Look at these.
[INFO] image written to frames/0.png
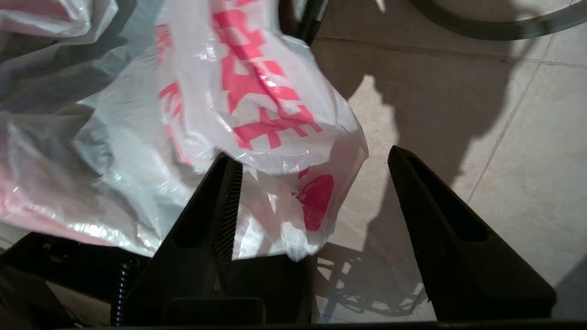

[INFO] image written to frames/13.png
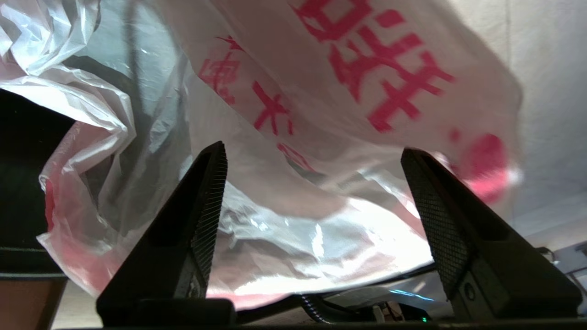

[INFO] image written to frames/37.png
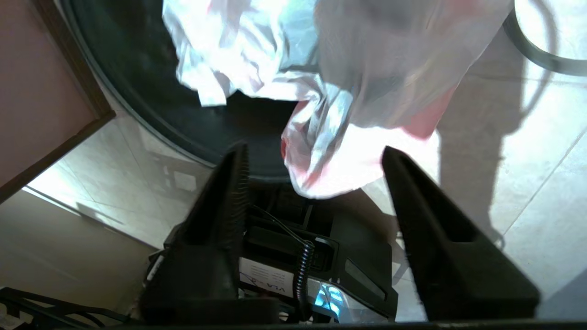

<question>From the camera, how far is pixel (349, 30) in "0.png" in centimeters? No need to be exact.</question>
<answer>33cm.</answer>
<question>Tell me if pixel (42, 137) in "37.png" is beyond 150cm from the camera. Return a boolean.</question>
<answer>False</answer>
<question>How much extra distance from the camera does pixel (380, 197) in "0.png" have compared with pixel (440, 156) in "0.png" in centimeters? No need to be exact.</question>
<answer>6cm.</answer>
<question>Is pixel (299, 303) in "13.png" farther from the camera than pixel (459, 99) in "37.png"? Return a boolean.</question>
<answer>False</answer>
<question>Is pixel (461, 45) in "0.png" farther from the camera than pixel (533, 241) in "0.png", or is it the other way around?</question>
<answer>Pixel (533, 241) in "0.png".</answer>
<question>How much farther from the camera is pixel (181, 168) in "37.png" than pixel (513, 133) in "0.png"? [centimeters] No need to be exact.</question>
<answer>48cm.</answer>
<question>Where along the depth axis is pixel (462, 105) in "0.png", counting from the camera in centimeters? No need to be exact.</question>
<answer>33cm.</answer>
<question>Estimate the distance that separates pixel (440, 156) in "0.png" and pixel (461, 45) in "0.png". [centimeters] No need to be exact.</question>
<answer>13cm.</answer>
